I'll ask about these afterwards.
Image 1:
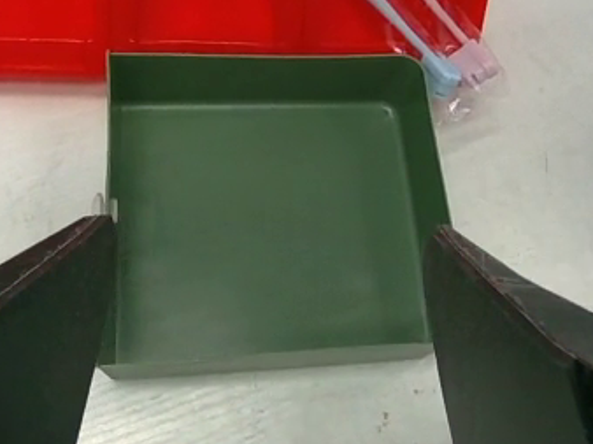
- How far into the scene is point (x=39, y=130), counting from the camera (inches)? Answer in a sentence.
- Point (x=39, y=130) sits 17.6 inches from the camera.
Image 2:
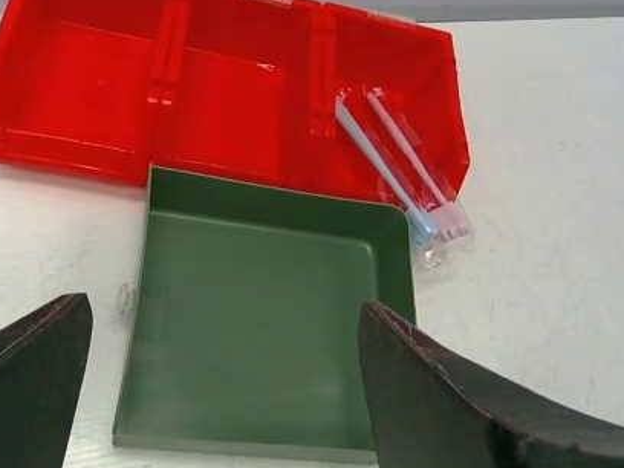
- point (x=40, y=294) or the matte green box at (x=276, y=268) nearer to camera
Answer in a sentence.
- When point (x=40, y=294) and the matte green box at (x=276, y=268) are compared by distance to the camera, the closer is point (x=40, y=294).
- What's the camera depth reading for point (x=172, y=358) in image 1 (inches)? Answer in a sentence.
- Measured from the camera, point (x=172, y=358) in image 1 is 16.1 inches away.
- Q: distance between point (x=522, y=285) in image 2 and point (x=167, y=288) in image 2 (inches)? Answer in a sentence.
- The estimated distance from point (x=167, y=288) in image 2 to point (x=522, y=285) in image 2 is 12.1 inches.
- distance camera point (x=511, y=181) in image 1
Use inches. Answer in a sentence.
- Point (x=511, y=181) in image 1 lies at roughly 18.9 inches from the camera.
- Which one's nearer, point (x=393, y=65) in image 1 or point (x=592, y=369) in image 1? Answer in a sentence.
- Between point (x=393, y=65) in image 1 and point (x=592, y=369) in image 1, the lens is nearest to point (x=592, y=369) in image 1.
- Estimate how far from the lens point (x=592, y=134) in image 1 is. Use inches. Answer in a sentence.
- Point (x=592, y=134) in image 1 sits 19.8 inches from the camera.
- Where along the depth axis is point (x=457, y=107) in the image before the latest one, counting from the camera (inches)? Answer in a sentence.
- Relative to the camera, point (x=457, y=107) in the image before the latest one sits at a depth of 17.3 inches.
